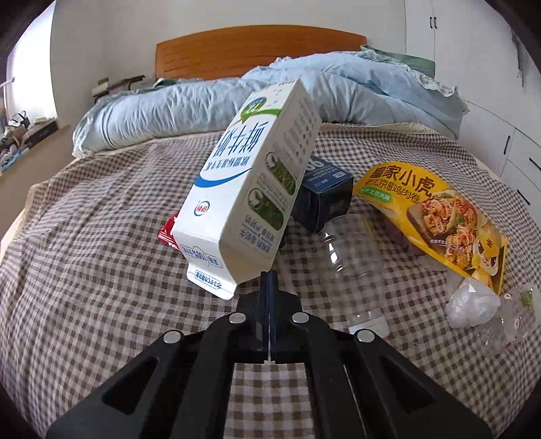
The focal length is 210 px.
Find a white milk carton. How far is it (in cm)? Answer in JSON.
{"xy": [232, 220], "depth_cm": 13.6}
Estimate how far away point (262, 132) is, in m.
0.161
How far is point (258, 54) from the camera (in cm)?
120.6
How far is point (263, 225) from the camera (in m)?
0.156
